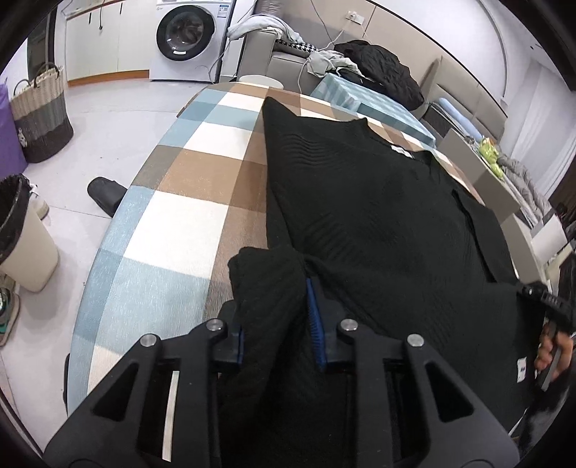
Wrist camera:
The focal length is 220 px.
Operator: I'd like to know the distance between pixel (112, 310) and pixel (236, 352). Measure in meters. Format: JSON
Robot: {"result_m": 0.106}
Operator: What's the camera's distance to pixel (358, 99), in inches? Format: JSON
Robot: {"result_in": 43.4}
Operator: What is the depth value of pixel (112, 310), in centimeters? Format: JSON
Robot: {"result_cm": 11.1}
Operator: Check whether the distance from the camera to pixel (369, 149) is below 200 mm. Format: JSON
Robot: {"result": false}
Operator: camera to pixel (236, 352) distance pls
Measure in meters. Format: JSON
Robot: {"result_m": 0.067}
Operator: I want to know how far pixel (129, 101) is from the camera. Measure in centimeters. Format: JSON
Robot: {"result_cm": 136.8}
